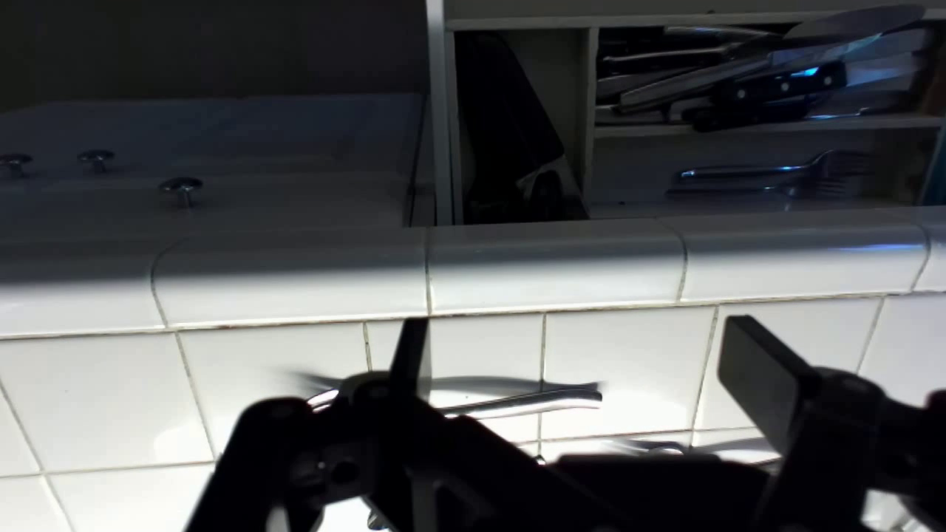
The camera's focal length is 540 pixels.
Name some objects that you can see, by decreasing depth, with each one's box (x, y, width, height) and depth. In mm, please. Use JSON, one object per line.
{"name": "silver fork", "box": [667, 149, 205, 50], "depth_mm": 493}
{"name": "cutlery tray", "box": [448, 16, 498, 203], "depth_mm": 475}
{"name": "black handled utensil", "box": [714, 53, 213, 53], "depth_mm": 430}
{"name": "black handled knife", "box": [714, 61, 134, 45], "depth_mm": 430}
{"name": "black handled utensil", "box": [683, 99, 131, 33], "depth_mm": 429}
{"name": "silver metal utensil", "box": [596, 67, 99, 33], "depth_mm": 427}
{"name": "silver metal utensil", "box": [601, 42, 144, 24], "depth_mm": 406}
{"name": "silver metal utensil", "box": [663, 25, 118, 16], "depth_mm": 406}
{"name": "silver metal utensil", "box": [307, 387, 296, 32], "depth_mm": 362}

